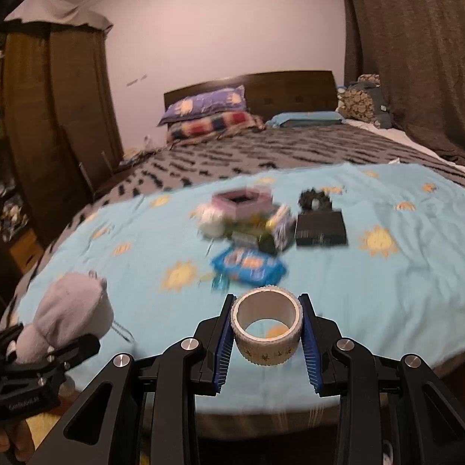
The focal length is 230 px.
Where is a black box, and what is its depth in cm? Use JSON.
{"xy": [318, 228], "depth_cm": 30.8}
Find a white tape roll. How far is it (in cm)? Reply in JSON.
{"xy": [266, 302], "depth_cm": 11.6}
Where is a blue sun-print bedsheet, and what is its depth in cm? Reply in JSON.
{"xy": [432, 270], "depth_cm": 23.4}
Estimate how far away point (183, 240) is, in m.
0.386
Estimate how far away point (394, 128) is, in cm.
122.3
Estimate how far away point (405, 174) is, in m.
0.535
